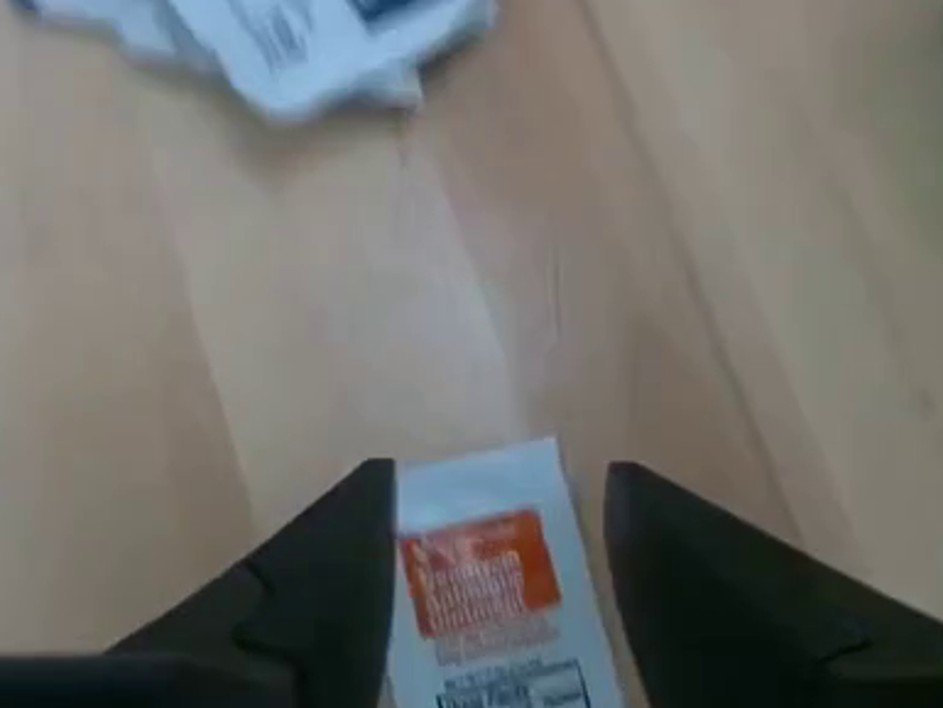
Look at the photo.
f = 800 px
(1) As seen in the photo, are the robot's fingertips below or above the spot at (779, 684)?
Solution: Above.
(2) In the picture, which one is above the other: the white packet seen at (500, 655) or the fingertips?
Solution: The fingertips.
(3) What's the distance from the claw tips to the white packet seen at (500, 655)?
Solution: ~27 millimeters.
